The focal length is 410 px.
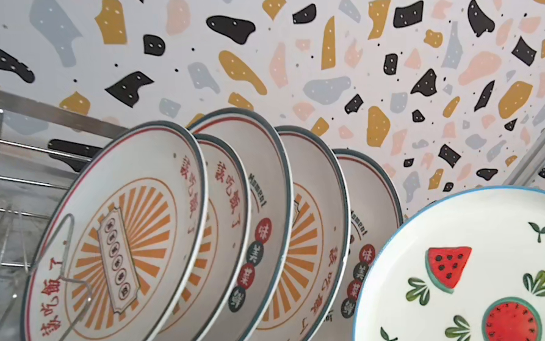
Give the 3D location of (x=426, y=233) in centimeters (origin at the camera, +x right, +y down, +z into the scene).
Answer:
(11.5, 4.3, 29.1)

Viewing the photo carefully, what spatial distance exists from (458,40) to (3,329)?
592mm

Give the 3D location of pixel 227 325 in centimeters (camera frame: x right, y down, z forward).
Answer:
(-2.9, 9.4, 26.9)

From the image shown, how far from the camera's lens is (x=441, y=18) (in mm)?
569

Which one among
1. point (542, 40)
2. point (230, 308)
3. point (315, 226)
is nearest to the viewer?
point (230, 308)

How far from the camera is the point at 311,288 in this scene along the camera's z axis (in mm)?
319

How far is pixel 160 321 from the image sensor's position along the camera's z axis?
0.785 feet

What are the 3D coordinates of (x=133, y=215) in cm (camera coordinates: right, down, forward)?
(-9.5, 3.4, 33.1)

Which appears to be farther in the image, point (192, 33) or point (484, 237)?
point (192, 33)

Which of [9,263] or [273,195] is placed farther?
[9,263]

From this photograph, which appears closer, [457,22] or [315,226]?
[315,226]

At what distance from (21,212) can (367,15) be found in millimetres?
422

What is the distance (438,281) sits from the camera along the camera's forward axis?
0.902 feet

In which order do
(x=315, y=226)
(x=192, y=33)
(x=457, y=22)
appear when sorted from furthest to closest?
1. (x=457, y=22)
2. (x=192, y=33)
3. (x=315, y=226)

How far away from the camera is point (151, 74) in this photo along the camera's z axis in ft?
1.76

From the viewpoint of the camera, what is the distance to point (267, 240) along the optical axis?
11.06 inches

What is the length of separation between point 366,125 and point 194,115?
0.775 ft

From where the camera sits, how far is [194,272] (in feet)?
0.94

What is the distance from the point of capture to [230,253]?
0.27 metres

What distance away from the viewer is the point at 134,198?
342mm

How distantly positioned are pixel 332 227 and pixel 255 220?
62mm

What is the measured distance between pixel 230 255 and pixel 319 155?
0.12m

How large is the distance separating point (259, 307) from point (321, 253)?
8.5cm
